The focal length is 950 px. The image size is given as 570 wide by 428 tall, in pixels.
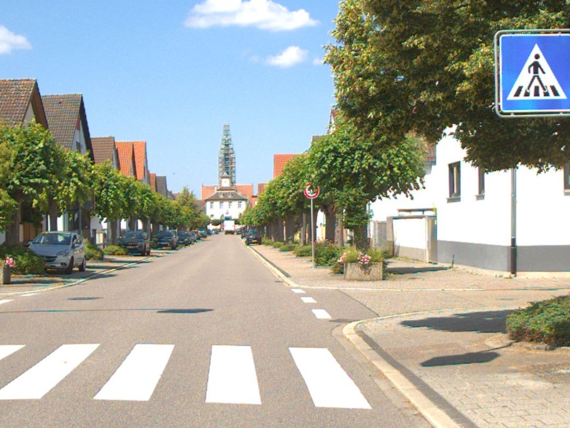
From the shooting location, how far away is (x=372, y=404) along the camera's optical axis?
28.3 feet

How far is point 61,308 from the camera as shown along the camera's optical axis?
18.6m

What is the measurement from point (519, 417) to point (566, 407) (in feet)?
1.58

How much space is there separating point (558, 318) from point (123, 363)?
5230mm

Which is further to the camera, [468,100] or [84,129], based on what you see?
[84,129]

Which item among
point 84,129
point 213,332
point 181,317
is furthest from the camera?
point 84,129

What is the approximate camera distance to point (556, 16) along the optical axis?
40.5ft

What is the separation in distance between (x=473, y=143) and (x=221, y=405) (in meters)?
5.88

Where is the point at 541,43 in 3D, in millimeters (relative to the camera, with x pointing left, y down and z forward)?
(-2579, -1638, 9673)

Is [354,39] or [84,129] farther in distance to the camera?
[84,129]

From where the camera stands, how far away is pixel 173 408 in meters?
8.15

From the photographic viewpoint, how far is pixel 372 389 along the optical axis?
9349 millimetres

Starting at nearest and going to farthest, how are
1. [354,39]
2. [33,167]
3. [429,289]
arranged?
[354,39] → [429,289] → [33,167]

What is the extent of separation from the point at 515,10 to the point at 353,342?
4.67m

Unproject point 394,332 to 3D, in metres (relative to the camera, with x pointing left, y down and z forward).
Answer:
(-1.61, 1.66, 13.97)

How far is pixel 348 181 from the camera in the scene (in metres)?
29.0

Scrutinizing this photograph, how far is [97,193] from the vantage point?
154 feet

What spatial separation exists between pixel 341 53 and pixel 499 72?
11.8 feet

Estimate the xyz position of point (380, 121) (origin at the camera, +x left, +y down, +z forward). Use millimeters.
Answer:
(-1289, -1198, 12870)

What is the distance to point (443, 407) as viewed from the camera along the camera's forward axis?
27.6ft

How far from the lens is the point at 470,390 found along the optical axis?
9035mm

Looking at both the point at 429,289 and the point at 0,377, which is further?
the point at 429,289

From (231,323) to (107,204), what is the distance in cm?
3323
